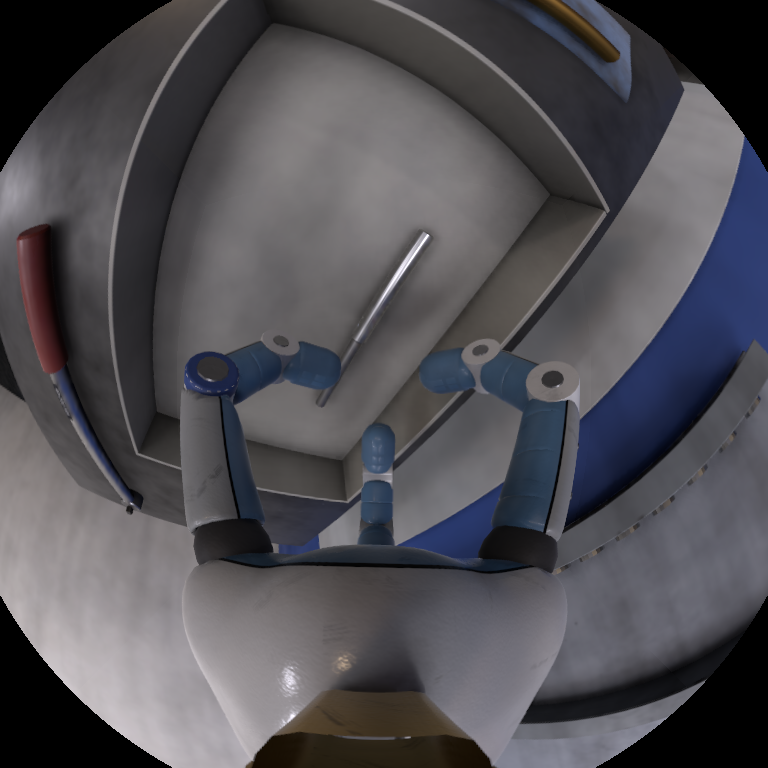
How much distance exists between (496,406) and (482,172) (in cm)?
44.4

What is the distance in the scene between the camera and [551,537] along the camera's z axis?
42 millimetres

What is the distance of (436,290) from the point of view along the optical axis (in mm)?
155

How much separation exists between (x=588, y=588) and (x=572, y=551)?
0.311 feet

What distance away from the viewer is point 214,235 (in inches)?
4.15

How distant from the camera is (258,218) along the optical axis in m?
0.11

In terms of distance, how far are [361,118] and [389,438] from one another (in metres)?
0.17

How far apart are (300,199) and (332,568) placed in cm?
14.4

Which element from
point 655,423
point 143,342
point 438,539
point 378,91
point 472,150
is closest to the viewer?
point 378,91

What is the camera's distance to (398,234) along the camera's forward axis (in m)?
0.13

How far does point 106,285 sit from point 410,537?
694mm

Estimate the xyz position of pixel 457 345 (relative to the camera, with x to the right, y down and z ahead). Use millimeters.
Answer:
(47, -25, 164)

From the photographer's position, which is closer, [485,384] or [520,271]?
[485,384]

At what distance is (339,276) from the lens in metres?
0.14

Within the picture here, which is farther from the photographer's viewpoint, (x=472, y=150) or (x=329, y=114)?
(x=472, y=150)

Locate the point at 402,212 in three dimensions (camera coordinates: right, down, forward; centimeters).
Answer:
(1.0, -9.1, 11.9)

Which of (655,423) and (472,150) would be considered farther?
(655,423)

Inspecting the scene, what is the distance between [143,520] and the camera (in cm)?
112.5

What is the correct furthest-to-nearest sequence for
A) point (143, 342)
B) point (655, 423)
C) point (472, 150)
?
point (655, 423), point (143, 342), point (472, 150)

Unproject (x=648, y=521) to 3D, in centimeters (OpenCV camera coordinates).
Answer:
(33.2, 17.3, 17.7)

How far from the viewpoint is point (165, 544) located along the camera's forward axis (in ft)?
3.70

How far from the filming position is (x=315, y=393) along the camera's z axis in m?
0.19
